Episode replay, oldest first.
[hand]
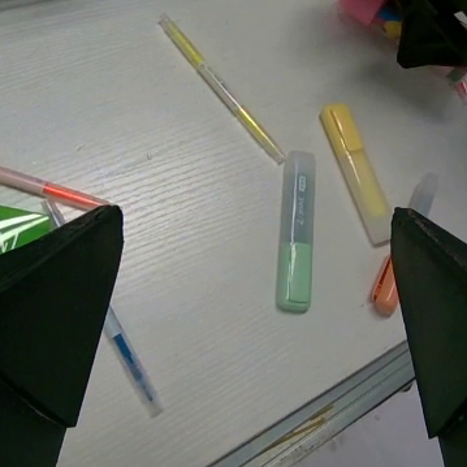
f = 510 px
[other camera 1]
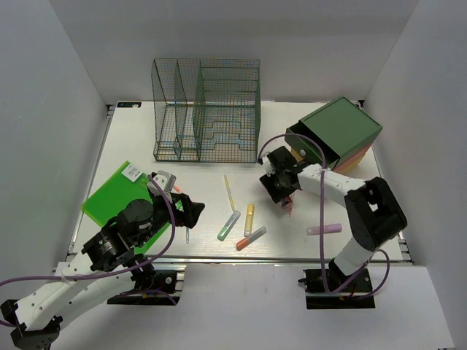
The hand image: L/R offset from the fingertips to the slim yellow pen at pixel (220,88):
Left: 4 cm
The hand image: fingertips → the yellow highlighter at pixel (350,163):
26 cm
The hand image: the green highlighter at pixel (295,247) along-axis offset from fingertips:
10 cm
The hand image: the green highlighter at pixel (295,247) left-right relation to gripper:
Right
